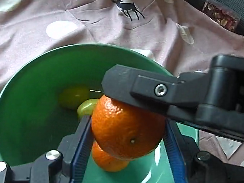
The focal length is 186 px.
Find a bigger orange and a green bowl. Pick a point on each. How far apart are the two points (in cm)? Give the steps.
Bigger orange: at (127, 130), depth ≈ 9.2 cm
Green bowl: at (24, 118), depth ≈ 19.1 cm
Offset across the image ≈ 12.7 cm
Depth offset = 19.1 - 9.2 = 9.9 cm
Total distance = sqrt(offset across the image^2 + depth offset^2) = sqrt(12.7^2 + 9.9^2) = 16.1 cm
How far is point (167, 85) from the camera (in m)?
0.072
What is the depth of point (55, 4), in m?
0.419
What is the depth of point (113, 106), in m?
0.097
